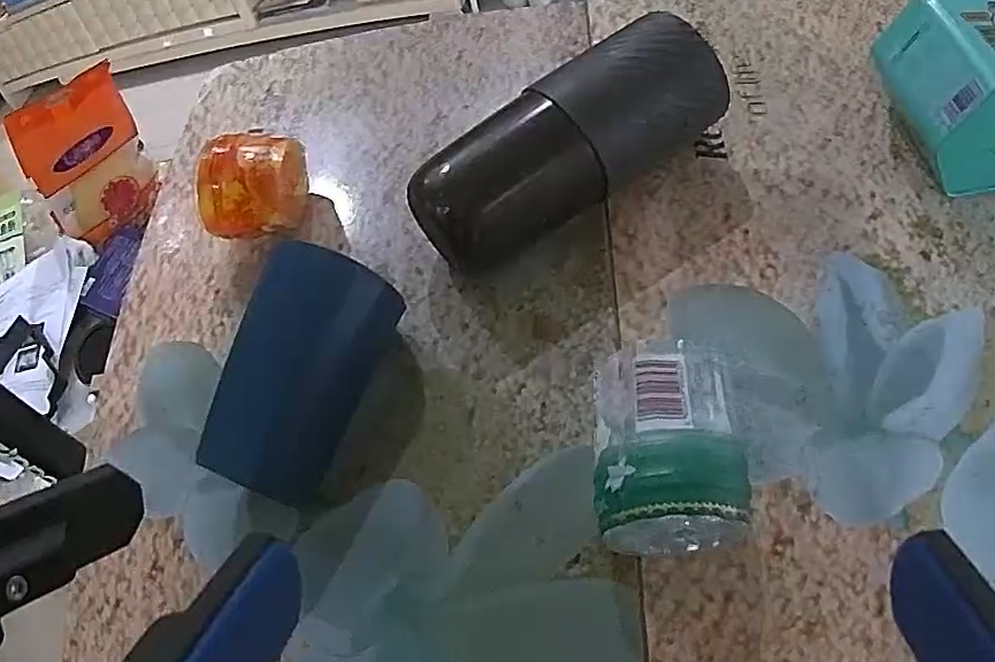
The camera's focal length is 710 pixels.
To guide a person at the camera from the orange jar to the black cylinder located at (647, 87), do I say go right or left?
Right
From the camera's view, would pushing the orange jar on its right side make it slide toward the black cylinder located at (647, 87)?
No
